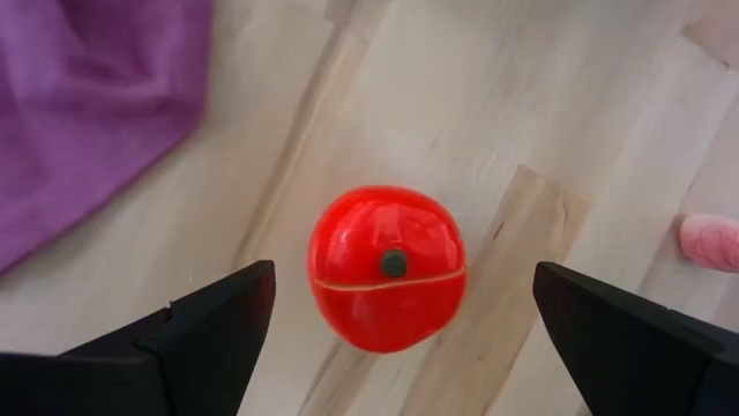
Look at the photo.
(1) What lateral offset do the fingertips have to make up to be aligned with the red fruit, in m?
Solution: Left 0.006 m
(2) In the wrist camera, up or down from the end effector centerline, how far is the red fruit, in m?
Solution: Down 0.005 m
